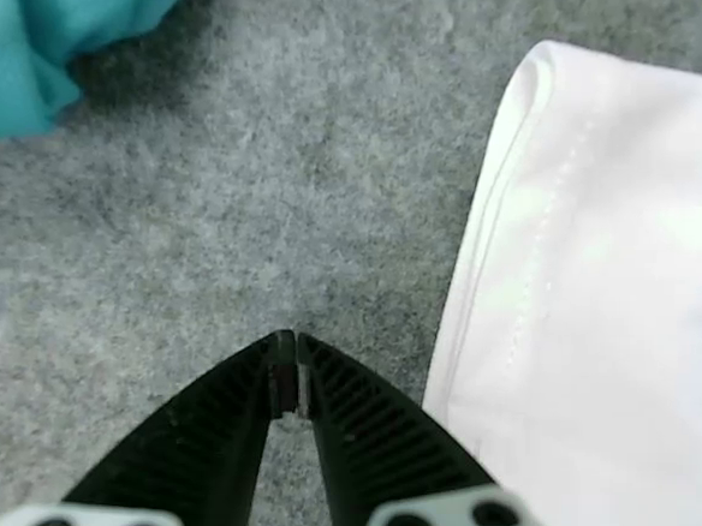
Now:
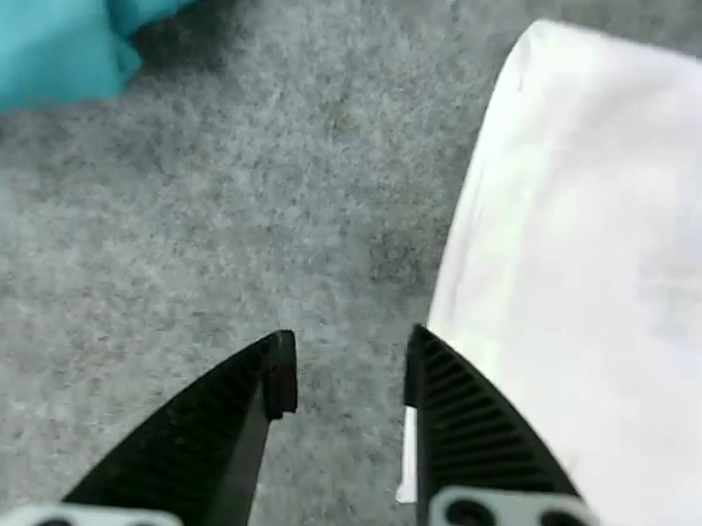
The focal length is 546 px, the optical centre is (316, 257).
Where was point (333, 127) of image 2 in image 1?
[315, 172]
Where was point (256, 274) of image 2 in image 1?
[226, 347]
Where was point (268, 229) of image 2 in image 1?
[240, 293]
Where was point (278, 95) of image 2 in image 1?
[249, 136]
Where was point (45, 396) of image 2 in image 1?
out of view
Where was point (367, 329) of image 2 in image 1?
hidden
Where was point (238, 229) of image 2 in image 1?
[204, 294]
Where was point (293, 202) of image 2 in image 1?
[270, 260]
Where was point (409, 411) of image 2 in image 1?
hidden
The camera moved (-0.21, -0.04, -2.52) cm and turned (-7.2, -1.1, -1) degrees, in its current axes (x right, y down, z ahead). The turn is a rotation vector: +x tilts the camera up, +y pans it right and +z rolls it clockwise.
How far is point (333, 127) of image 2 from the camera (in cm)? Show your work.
Same point in image 1: (315, 172)
Lens distortion: small
Without the rotation = (315, 172) rotated by (7.2, 1.1, 1) degrees = (328, 100)
Disparity in y = 100 - 127 = -27 px
Pixels from centre = 100 - 257 = -157 px
Depth = (focal length × move down - pixels from centre × move ahead) / disparity = (546 × (-0.04) - (-157) × (-2.52)) / (-27) = (-21.84 - 395.64) / (-27) = -417.48 / (-27) = 15.5 cm
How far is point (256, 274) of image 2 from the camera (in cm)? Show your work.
Same point in image 1: (226, 347)
Lens distortion: small
Without the rotation = (226, 347) rotated by (7.2, 1.1, 1) degrees = (237, 276)
Disparity in x = 237 - 256 = -19 px
Pixels from centre = 237 - 316 = -79 px
Depth = (focal length × move right - pixels from centre × move ahead) / disparity = (546 × (-0.21) - (-79) × (-2.52)) / (-19) = (-114.66 - 199.08) / (-19) = -313.74 / (-19) = 16.5 cm
